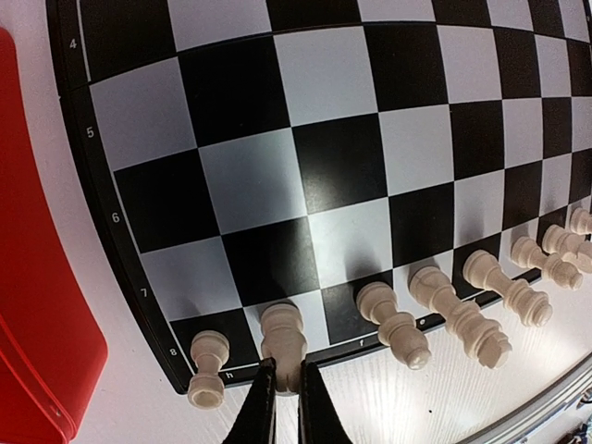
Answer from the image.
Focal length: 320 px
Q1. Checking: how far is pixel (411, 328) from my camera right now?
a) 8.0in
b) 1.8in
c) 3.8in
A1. c)

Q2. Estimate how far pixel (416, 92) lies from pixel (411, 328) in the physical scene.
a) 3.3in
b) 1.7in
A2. a)

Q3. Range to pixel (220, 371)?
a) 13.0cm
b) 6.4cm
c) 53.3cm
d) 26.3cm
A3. a)

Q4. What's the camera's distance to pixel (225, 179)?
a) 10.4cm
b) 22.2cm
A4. a)

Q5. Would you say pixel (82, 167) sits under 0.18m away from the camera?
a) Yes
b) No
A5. a)

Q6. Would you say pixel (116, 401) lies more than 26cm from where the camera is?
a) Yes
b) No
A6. b)

